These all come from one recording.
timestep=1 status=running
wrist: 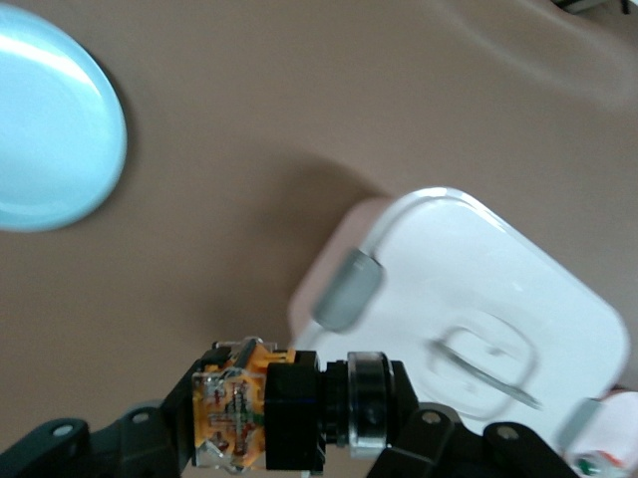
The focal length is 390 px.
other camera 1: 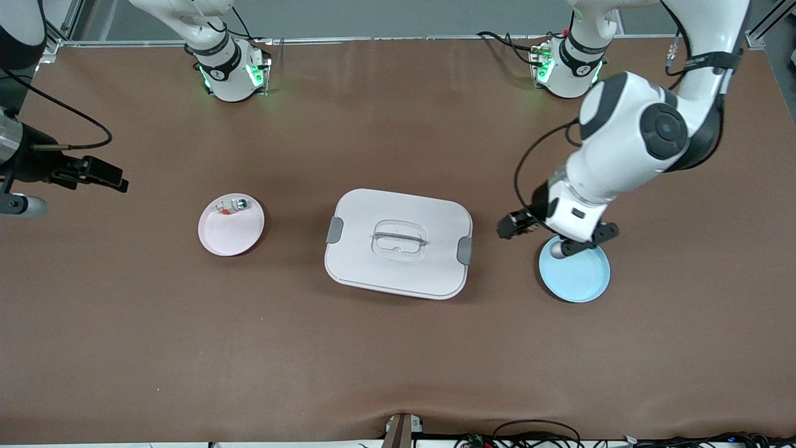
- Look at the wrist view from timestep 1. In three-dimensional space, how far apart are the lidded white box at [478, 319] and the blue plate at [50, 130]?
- Around 0.42 metres, point to point.
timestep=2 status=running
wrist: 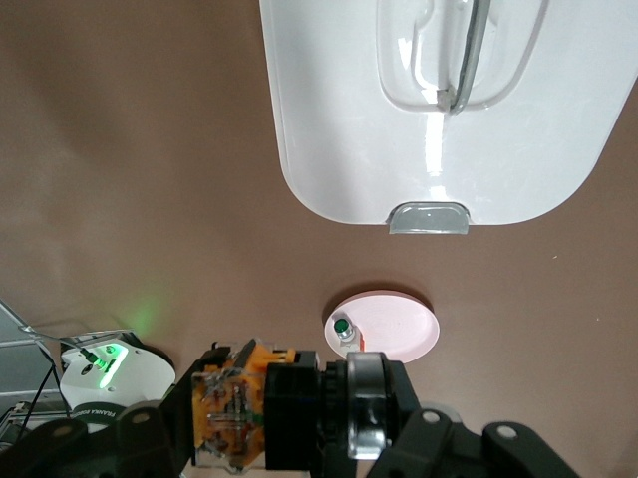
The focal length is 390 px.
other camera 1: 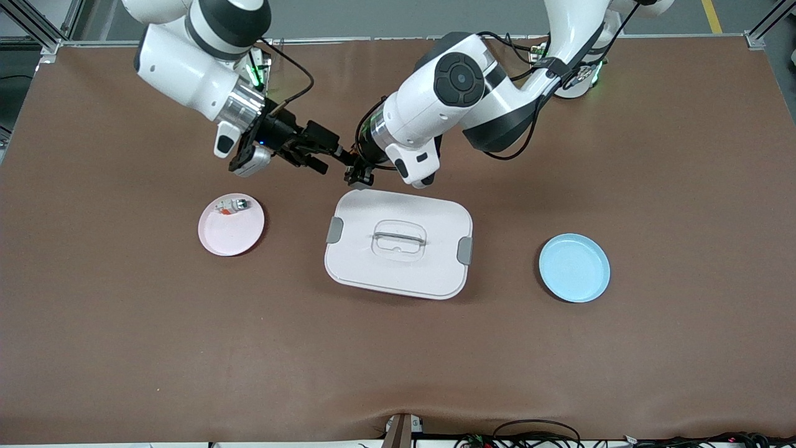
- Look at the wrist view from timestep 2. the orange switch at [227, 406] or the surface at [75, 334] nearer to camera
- The orange switch at [227, 406] is in front.
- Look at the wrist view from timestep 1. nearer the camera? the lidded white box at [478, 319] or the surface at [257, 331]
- It's the lidded white box at [478, 319].
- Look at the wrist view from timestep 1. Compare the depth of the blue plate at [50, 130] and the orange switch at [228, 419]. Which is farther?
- The blue plate is further away.
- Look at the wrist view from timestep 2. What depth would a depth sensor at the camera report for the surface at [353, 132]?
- Approximately 0.28 metres.
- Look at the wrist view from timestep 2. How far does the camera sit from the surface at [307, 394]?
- Estimated at 0.12 metres.
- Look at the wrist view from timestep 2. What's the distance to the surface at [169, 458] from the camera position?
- 0.09 metres or so.
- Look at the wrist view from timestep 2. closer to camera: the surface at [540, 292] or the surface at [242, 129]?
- The surface at [242, 129], by the look of it.
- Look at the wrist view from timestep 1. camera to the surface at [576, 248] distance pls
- Roughly 0.54 metres.
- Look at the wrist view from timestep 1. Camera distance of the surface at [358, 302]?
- 0.30 metres or so.
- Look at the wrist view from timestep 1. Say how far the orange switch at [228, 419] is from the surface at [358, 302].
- approx 0.19 metres
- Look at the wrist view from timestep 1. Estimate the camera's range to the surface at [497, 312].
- About 0.34 metres from the camera.
